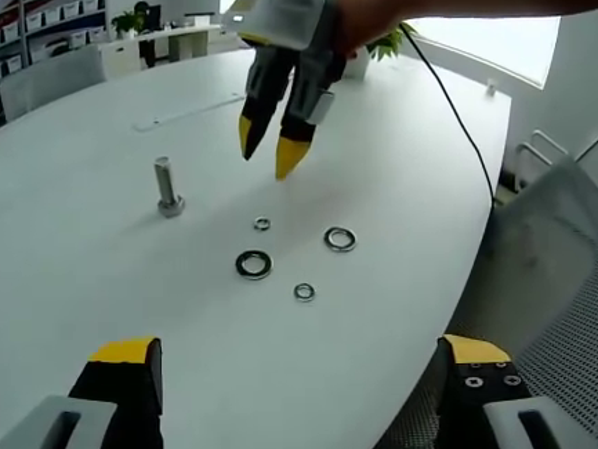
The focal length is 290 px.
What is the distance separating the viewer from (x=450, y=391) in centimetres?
7.5

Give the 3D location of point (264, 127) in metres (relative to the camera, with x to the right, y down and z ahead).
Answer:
(-0.035, -0.099, 0.286)

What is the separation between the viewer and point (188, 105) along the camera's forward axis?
1.883 feet

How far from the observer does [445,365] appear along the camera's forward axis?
9.0 centimetres

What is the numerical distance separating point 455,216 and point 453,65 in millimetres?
2227

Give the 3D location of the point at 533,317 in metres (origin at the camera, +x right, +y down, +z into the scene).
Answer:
(0.225, 0.091, 0.203)

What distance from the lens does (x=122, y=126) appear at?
49.3 cm

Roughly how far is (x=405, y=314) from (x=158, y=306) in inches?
8.61

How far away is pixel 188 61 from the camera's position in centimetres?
96.6

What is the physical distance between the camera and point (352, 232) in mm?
317

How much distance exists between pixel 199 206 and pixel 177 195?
0.030 metres

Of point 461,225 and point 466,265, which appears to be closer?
point 466,265

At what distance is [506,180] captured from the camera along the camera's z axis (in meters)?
1.220

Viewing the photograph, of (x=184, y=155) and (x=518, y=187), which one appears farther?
(x=518, y=187)

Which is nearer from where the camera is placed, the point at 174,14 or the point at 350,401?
the point at 350,401

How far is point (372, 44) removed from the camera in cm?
77.3

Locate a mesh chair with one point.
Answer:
(565, 278)

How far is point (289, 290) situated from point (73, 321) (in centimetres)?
20.4
